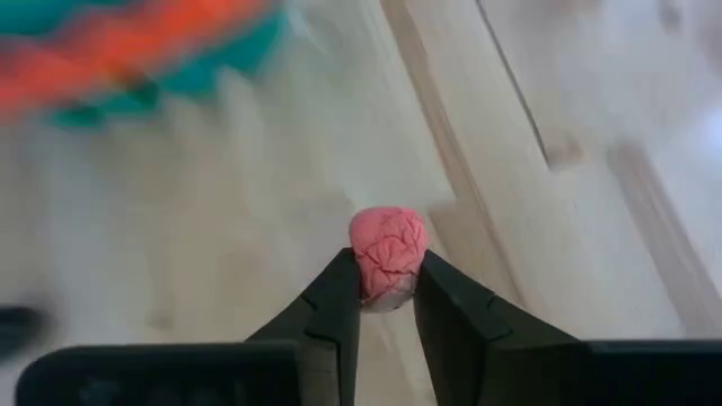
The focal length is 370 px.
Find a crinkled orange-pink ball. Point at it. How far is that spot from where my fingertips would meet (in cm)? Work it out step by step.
Where the fingertips would meet: pixel (396, 265), depth ≈ 10.9 cm
Crinkled orange-pink ball: pixel (387, 230), depth ≈ 9.9 cm
Ahead = object depth − fingertip depth = 9.9 − 10.9 = -1.0 cm
Right of the fingertips ≈ -0.3 cm
Down from the fingertips ≈ -1.1 cm
Total distance = √(ahead² + right² + down²) = √((-1.0)² + (-0.3)² + (-1.1)²) = 1.5 cm
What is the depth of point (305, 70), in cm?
17.7
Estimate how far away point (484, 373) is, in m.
0.062
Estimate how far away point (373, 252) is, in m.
0.097
